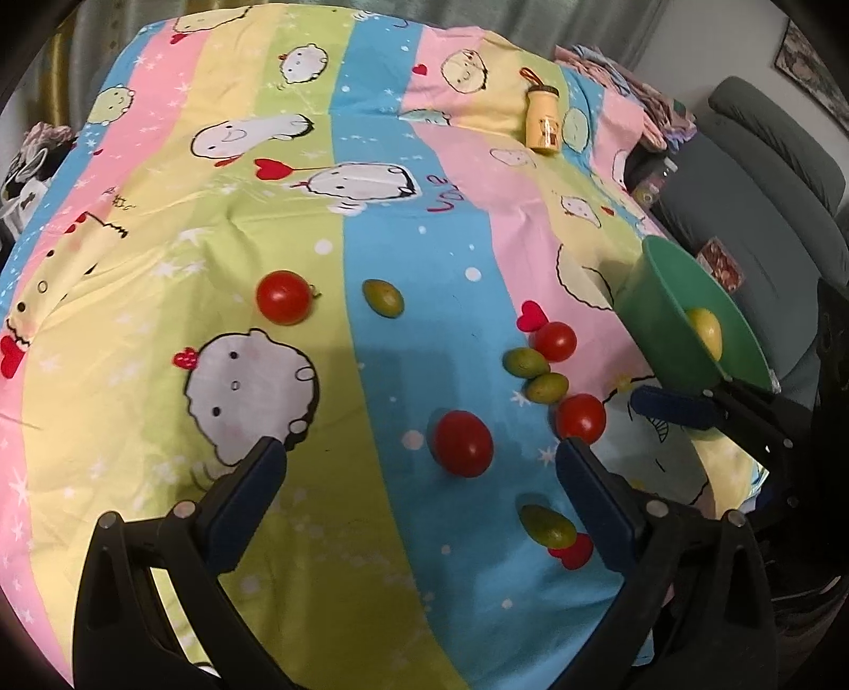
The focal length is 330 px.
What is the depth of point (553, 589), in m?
0.117
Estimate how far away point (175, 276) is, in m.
0.144
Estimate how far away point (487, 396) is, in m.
0.187
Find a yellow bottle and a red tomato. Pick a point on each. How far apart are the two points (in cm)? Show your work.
Yellow bottle: pixel (543, 123), depth: about 45.9 cm
Red tomato: pixel (463, 443), depth: about 14.3 cm
Offset across the image: about 48.8 cm
Depth offset = 45.9 - 14.3 = 31.6 cm
Total distance = sqrt(offset across the image^2 + depth offset^2) = sqrt(48.8^2 + 31.6^2) = 58.1 cm
